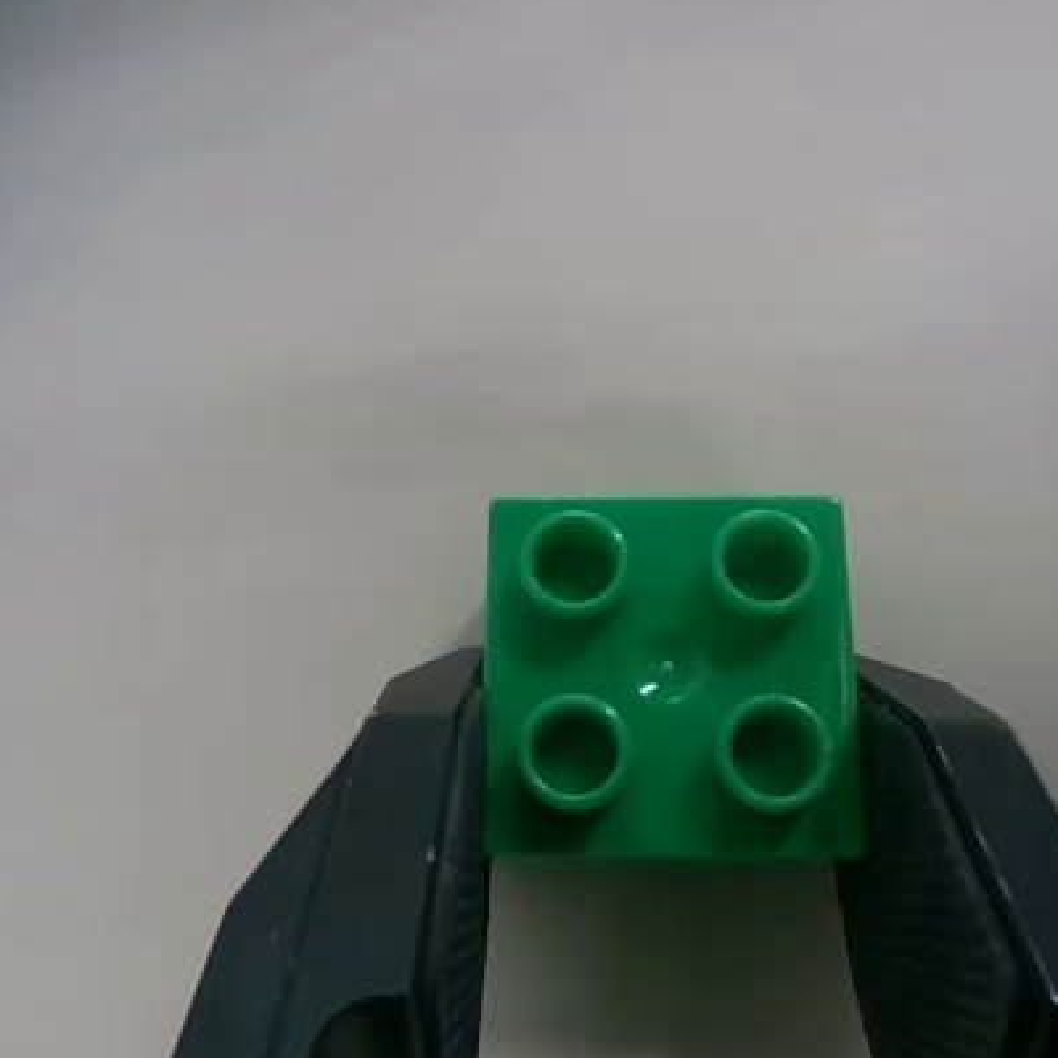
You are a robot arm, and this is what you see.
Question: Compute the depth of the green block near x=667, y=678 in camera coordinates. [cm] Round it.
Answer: Looks like 9 centimetres.

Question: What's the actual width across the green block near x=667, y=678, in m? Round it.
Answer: Maybe 0.03 metres.

